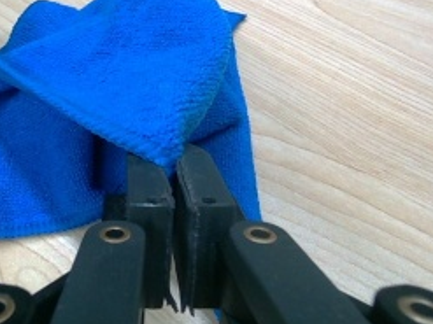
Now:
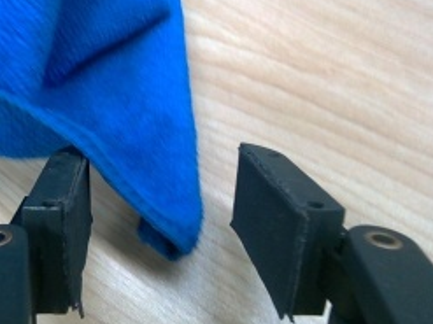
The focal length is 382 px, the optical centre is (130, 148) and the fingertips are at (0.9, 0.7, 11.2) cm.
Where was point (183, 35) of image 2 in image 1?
[249, 138]
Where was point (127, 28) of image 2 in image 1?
[208, 130]
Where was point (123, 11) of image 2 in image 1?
[208, 117]
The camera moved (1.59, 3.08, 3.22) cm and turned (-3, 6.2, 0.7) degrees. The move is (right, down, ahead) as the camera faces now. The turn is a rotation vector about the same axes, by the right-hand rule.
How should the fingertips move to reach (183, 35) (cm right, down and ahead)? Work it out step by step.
Same point in image 1: (249, 138)
Lens distortion: small
Without the rotation = (249, 138) rotated by (3, -6.2, -0.7) degrees = (205, 117)
Parallax in y = 117 − 35 = 82 px
Pixels from centre = 117 − 148 = -31 px
Depth = (focal length × move down − pixels from centre × move ahead) / parallax = (382 × 3.08 − (-31) × 3.22) / 82 = (1176.56 − (-99.82)) / 82 = 1276.38 / 82 = 15.6 cm
Right of the camera = (x − centre x) × depth / focal length = (183 − 130) × 15.6 / 382 = 2.2 cm
Down from the camera = (y − centre y) × depth / focal length = (35 − 148) × 15.6 / 382 = -4.6 cm
Offset = (right, down, depth) − fingertips = (2.2, -4.6, 15.6) − (0.9, 0.7, 11.2) = (1.3, -5.3, 4.4) cm
Between the fingers? no
